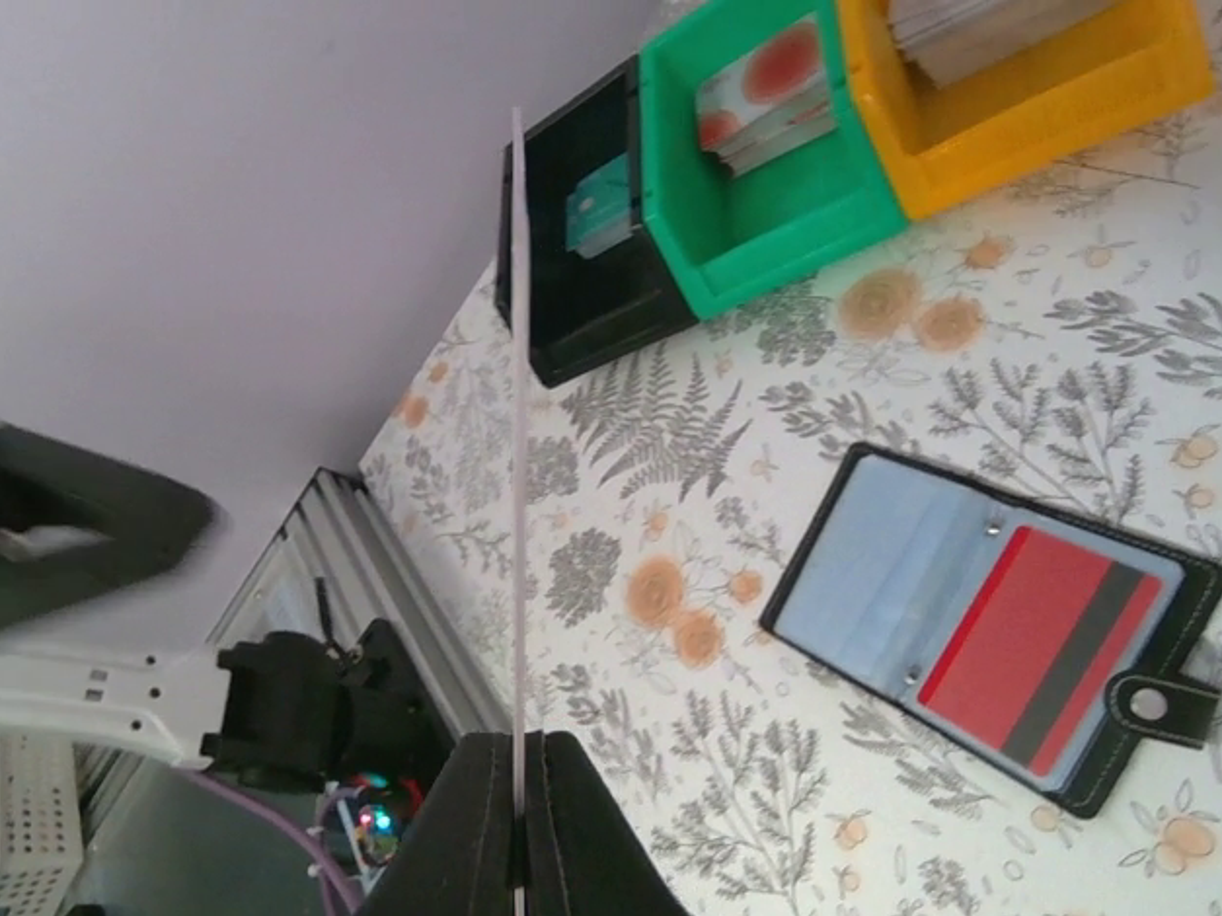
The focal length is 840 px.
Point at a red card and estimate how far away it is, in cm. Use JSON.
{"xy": [1059, 609], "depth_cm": 32.2}
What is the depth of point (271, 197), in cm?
65.2
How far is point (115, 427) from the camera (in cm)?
69.2
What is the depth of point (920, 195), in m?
0.40
